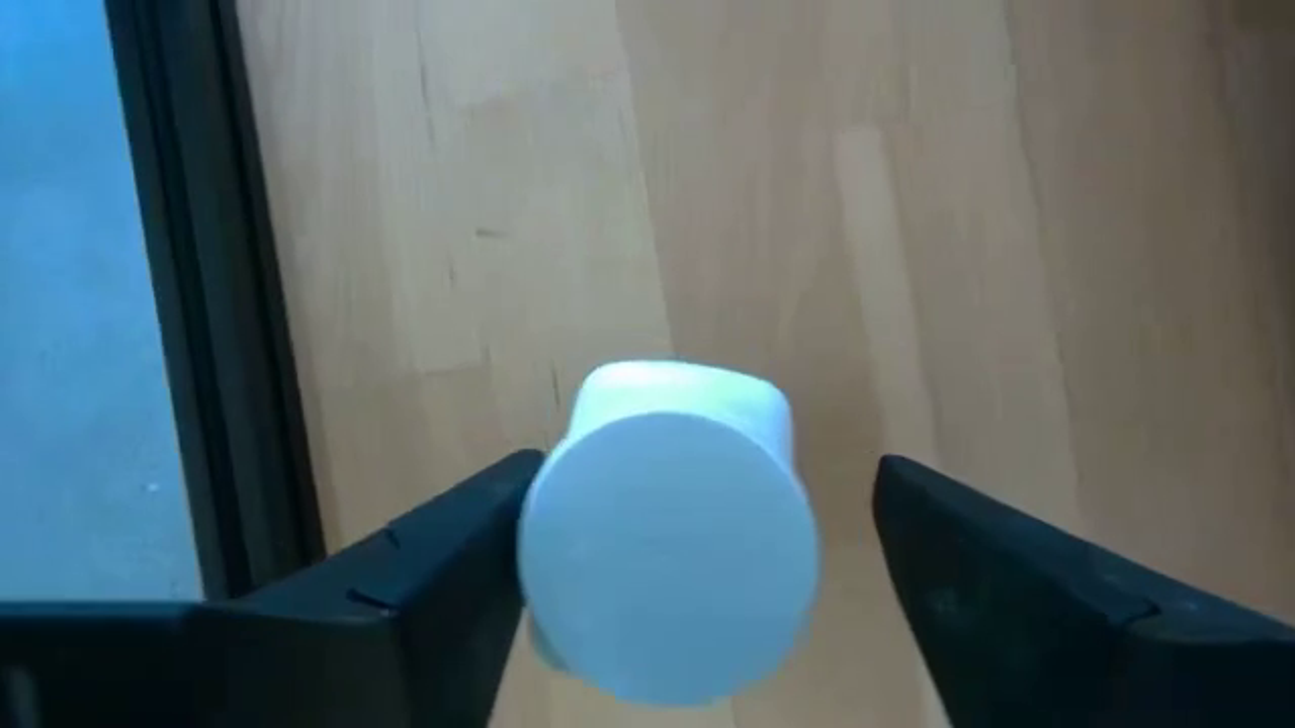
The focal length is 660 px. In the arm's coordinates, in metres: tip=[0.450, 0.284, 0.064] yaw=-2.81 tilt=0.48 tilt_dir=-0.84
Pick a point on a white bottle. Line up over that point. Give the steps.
White bottle: at (674, 530)
Spot straight below the gripper: (713, 483)
Gap right in the picture ≈ -0.001 m
Gap up in the picture ≈ -0.003 m
Picture right, in the arm's axes = (cos(yaw), sin(yaw)) = (cos(-2.81), sin(-2.81)) = (-0.946, -0.326)
Picture up, in the arm's axes = (-sin(yaw), cos(yaw)) = (0.326, -0.946)
Move = gap right · picture right + gap up · picture up = -0.001 · (-0.946, -0.326) + (-0.003) · (0.326, -0.946) = (0.000, 0.003) m
New position = tip + move = (0.450, 0.284) + (0.000, 0.003) = (0.450, 0.287) m
Distance to move = √(0.000² + 0.003²) = 0.003 m
Lined up to begin with (within 0.02 m)? 0.003 < 0.02, so yes
